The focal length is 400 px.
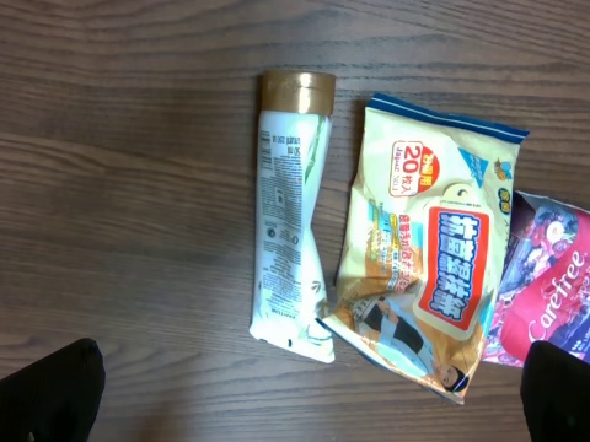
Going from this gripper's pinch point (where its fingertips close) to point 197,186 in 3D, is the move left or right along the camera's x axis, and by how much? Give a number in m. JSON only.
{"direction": "left", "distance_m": 0.075}

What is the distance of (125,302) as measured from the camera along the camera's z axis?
0.327 m

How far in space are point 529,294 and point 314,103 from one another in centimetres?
20.7

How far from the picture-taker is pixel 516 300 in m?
0.286

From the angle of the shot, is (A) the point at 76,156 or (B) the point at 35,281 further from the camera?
(B) the point at 35,281

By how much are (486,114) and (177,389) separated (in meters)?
0.346

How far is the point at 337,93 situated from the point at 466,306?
17.6cm

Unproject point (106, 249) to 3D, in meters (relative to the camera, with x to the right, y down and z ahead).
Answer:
(-0.146, 0.022, 0.313)

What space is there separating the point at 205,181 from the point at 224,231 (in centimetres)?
4.2

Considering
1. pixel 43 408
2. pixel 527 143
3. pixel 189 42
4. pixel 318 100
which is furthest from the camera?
pixel 527 143

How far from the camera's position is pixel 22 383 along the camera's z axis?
0.070m

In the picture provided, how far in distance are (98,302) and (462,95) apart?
1.077ft

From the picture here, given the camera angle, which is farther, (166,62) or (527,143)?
(527,143)

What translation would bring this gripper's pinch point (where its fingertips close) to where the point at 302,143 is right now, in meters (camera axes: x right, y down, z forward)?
(0.003, -0.082, 0.153)

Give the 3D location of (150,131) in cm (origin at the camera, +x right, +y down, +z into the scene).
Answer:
(-10.4, -6.4, 29.0)

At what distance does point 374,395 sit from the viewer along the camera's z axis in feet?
1.222

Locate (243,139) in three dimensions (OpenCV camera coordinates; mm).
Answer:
(-37, -60, 296)

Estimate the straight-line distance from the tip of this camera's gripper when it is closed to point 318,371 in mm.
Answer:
284

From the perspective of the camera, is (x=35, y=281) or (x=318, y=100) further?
(x=35, y=281)

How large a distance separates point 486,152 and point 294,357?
23.1cm

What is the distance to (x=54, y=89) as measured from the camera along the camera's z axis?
0.909 ft

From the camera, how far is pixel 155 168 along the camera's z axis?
11.71 inches

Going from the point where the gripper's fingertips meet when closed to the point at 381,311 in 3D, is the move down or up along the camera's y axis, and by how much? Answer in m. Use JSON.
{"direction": "down", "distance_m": 0.031}

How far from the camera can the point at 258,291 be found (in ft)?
1.012

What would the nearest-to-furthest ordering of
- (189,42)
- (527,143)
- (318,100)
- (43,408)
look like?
(43,408) < (318,100) < (189,42) < (527,143)

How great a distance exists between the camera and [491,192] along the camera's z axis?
0.894 feet

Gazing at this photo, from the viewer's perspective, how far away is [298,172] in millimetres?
252
